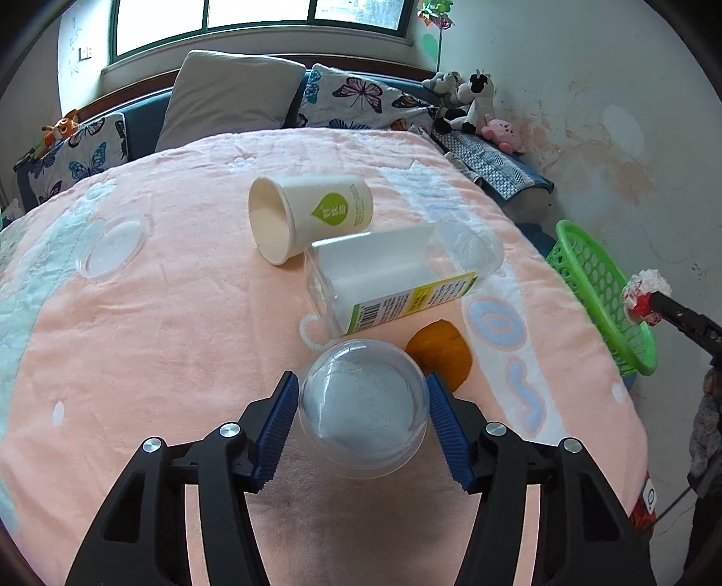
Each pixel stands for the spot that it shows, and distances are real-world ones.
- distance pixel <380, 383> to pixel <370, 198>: 154 mm
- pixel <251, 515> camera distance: 105 mm
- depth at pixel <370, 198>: 212 mm
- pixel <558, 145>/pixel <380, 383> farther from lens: Pixel <558, 145>
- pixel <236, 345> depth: 163 mm
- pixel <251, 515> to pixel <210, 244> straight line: 206 mm
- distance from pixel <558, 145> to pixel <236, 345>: 1250 mm
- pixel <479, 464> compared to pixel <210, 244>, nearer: Pixel <479, 464>
